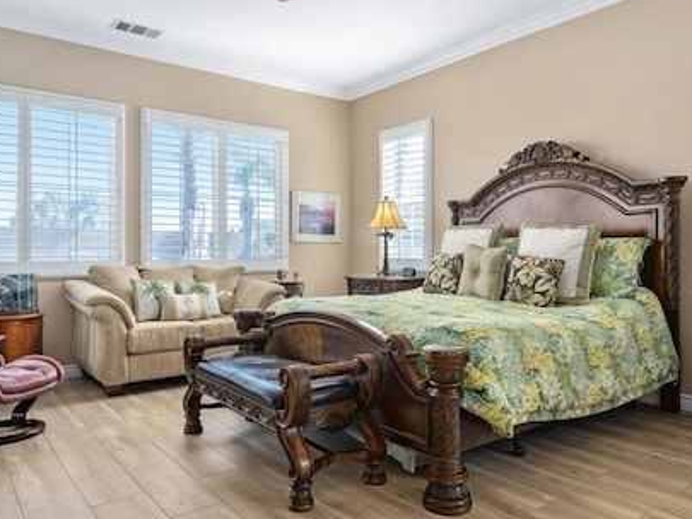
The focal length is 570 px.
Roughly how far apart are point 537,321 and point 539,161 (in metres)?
2.07

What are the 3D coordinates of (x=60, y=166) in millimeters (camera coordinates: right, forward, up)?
(-2504, 5092, 822)

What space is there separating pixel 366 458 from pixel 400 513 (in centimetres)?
35

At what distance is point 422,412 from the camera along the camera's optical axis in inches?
99.2

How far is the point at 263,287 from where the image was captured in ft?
17.2

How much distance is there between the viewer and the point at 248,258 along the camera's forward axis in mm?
6155

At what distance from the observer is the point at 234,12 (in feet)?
15.4

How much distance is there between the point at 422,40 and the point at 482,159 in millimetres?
1253

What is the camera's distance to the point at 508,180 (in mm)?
4810

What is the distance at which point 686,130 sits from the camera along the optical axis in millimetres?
3759

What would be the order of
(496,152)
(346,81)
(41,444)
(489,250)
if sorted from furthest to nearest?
(346,81), (496,152), (489,250), (41,444)

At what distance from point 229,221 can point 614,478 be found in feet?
14.6

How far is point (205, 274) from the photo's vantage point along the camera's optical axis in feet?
18.3

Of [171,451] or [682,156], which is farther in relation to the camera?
[682,156]

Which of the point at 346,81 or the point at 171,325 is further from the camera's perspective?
the point at 346,81

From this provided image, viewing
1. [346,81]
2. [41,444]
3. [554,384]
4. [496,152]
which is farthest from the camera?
[346,81]

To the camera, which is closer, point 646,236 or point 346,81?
point 646,236

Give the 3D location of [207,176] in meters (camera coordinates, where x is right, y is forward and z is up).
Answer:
(-1.42, 5.89, 0.86)

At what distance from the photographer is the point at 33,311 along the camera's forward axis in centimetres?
472

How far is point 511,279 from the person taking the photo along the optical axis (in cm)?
385

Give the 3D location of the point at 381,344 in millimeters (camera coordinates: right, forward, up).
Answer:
(176, 2712, -405)

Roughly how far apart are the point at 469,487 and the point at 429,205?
3599 mm

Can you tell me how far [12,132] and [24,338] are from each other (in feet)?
5.73
